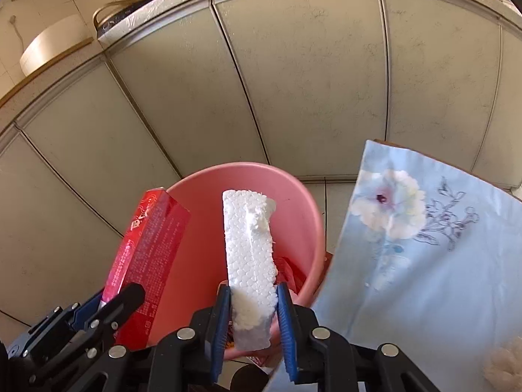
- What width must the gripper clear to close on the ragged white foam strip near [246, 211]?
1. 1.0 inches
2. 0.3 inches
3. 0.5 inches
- 1.
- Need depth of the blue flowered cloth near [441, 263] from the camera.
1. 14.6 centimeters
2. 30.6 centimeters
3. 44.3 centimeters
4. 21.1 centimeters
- 1.
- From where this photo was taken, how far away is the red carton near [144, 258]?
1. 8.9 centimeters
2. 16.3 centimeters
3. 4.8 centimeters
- 2.
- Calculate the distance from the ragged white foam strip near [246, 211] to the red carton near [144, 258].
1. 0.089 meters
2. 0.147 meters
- 1.
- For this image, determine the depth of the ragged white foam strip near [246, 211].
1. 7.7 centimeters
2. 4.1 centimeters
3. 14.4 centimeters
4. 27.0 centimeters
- 3.
